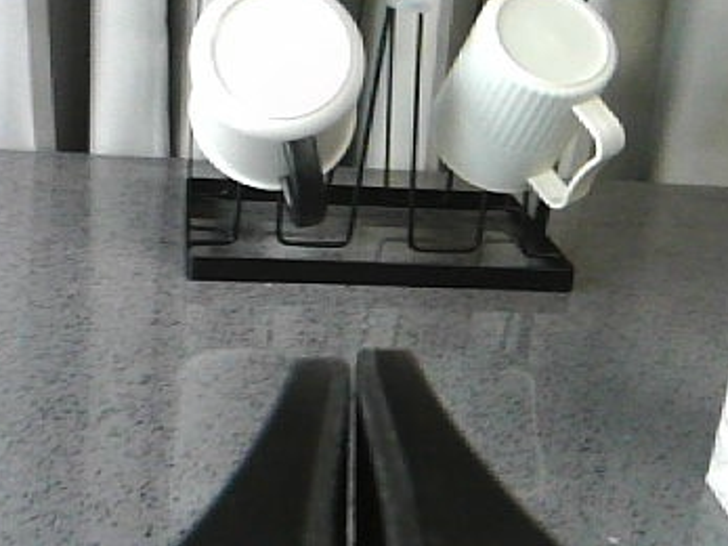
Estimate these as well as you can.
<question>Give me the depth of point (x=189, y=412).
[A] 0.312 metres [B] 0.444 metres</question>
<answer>[B]</answer>
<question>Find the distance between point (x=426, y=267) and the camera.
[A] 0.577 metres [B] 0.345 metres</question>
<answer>[A]</answer>
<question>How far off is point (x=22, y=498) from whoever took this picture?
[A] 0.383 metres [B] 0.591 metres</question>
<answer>[A]</answer>
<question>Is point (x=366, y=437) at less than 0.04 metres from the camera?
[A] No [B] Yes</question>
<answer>[A]</answer>
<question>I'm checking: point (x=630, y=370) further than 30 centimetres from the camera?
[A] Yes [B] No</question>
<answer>[A]</answer>
